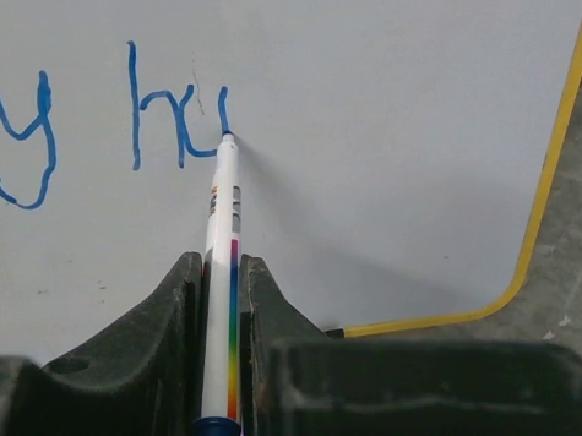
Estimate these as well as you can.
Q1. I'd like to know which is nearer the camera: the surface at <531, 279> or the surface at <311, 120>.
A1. Should be the surface at <311, 120>.

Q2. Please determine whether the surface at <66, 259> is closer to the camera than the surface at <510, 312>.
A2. Yes.

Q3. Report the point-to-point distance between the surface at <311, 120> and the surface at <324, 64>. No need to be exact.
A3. roughly 0.02m

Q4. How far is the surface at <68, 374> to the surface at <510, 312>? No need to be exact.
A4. roughly 0.30m

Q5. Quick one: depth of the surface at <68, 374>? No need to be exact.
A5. Looks like 0.07m.

